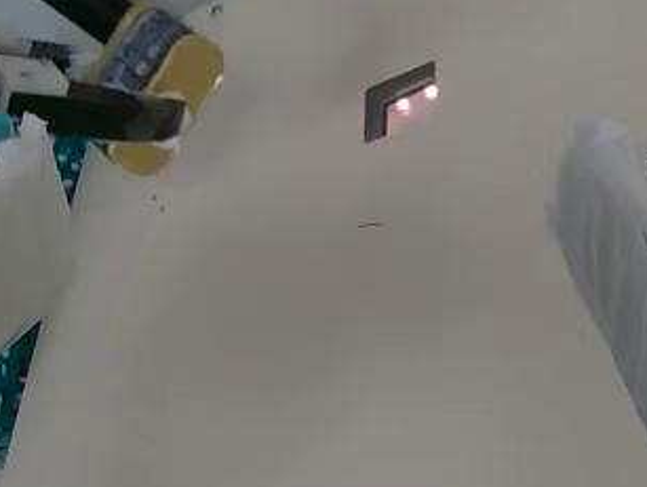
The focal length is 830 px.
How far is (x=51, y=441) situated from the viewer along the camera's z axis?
70.3cm

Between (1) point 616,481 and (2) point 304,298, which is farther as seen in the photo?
(2) point 304,298

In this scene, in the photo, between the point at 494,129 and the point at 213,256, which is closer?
the point at 494,129

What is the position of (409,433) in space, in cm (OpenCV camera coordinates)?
(5.1, 11.0, 48.9)

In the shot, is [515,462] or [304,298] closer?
[515,462]

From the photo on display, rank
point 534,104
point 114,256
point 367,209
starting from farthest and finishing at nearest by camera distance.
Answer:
point 114,256 > point 367,209 > point 534,104

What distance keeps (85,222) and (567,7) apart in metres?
0.495

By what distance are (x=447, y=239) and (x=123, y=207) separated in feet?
1.202

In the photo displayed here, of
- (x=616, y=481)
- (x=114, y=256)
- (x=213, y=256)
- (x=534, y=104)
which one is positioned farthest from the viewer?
(x=114, y=256)

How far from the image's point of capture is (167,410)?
629mm

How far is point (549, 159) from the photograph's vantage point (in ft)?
1.648

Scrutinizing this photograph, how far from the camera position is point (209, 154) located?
72.5cm

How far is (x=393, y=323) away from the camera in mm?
528

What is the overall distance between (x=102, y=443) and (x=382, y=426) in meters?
0.264

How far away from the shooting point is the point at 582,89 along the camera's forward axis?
50.6 centimetres

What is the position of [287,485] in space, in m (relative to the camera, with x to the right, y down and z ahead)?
(-0.022, 0.150, 0.530)

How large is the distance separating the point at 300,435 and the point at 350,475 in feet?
0.166

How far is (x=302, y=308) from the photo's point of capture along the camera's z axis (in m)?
0.583

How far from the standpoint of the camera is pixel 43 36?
956 millimetres

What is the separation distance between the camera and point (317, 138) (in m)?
0.645

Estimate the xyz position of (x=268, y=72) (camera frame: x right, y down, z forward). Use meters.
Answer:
(-0.048, -0.150, 0.719)

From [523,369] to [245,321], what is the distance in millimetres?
228

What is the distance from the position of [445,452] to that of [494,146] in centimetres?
19.5
